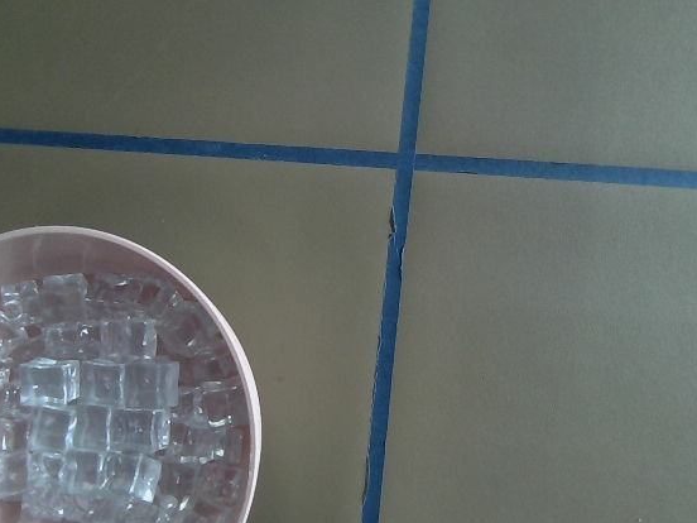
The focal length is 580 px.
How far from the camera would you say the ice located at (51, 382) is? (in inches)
About 12.3 in.

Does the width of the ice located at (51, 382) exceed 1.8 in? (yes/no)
No.

